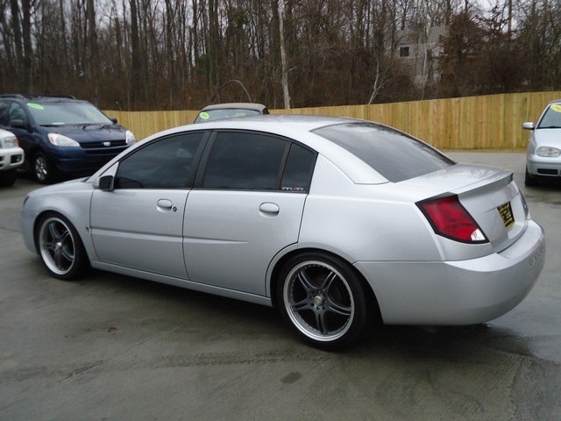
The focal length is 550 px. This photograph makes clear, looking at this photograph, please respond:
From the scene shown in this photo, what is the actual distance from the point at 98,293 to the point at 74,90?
43.9 meters

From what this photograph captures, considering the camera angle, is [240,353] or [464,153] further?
[464,153]

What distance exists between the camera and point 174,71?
1590 inches

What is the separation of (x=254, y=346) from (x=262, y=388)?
57 centimetres

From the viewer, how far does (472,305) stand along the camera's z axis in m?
3.12

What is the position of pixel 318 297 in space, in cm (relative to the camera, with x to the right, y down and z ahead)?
(25, 56, 355)

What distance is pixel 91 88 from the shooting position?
1654 inches

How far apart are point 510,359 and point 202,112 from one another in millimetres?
10149

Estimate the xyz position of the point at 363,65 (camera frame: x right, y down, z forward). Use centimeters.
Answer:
(485, -850, 3219)

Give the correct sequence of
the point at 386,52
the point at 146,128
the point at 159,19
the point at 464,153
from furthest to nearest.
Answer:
the point at 159,19 → the point at 386,52 → the point at 146,128 → the point at 464,153

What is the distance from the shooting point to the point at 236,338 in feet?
12.6

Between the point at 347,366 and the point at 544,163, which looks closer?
the point at 347,366

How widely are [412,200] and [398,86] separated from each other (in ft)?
104

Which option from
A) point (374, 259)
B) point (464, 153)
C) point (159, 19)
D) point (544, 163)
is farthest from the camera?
point (159, 19)

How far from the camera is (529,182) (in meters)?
9.77

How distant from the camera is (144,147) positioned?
4645 millimetres

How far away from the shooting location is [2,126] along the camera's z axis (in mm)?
11891

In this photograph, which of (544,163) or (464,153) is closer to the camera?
(544,163)

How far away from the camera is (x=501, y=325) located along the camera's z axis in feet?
13.0

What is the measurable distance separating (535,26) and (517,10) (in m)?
2.15

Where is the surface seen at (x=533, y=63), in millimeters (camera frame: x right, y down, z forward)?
(11510, -6682, 25016)

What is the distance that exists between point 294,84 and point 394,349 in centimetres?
2969

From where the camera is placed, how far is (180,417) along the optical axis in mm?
2883
